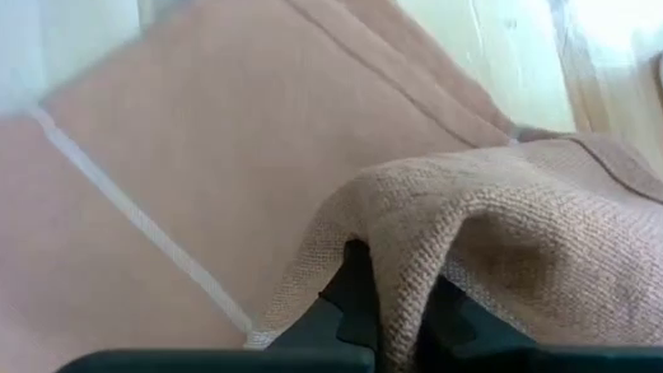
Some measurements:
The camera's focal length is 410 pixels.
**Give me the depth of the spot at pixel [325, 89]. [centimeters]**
22.0cm

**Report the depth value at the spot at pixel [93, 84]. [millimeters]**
208mm

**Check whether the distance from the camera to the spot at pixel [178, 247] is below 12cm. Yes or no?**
no

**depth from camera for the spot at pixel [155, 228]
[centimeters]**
20.0cm

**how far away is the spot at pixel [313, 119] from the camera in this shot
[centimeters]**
21.7cm

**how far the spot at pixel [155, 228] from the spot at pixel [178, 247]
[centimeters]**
1.4cm

